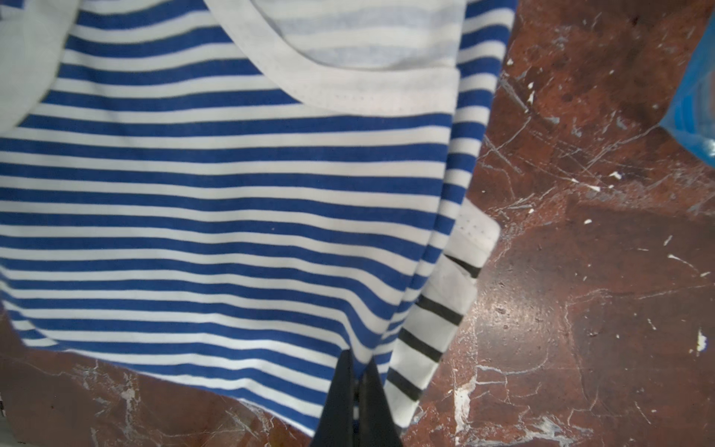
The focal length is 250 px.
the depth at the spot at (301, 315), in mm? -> 116
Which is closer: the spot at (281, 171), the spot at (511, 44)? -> spot at (281, 171)
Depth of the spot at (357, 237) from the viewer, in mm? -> 101
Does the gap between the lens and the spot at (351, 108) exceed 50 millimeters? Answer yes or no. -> yes
